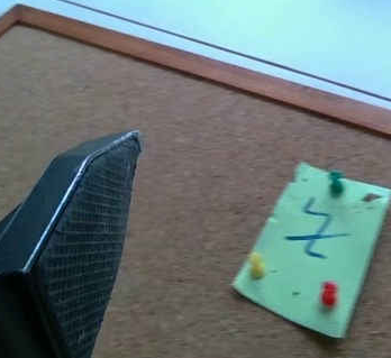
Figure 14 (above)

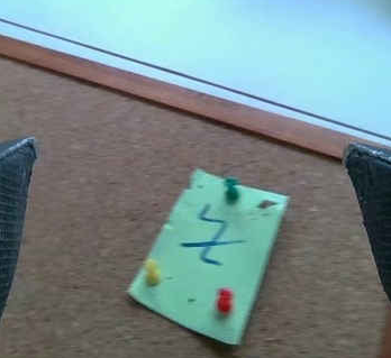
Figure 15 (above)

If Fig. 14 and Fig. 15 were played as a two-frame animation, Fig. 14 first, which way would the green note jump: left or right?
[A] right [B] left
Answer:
[B]
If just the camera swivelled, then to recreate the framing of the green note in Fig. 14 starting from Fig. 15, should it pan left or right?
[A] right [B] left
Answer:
[B]
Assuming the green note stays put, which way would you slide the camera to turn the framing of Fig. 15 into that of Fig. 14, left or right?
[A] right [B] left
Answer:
[B]
